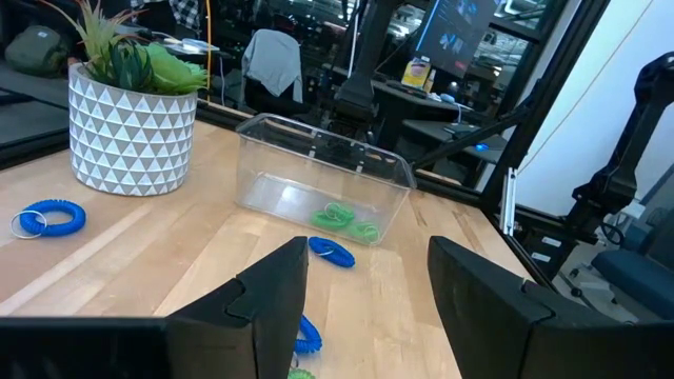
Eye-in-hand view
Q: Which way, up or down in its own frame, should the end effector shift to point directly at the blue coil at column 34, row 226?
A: Down.
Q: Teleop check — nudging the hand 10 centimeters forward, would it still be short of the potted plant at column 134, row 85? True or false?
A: True.
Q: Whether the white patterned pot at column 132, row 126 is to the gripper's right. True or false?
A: False.
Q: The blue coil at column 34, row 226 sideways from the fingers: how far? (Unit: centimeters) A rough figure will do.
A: Left 29 centimeters.
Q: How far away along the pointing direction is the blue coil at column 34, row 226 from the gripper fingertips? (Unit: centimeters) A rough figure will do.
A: 18 centimeters.
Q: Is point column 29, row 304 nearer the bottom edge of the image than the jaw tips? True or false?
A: True.
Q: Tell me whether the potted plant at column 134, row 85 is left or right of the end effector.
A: Left.
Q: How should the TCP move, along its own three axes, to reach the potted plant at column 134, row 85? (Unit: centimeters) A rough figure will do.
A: Left 23 centimeters, up 4 centimeters, forward 28 centimeters.
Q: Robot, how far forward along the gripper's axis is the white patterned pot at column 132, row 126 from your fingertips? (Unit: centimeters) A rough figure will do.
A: 27 centimeters.
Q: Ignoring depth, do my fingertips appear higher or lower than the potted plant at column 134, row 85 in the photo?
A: Lower.
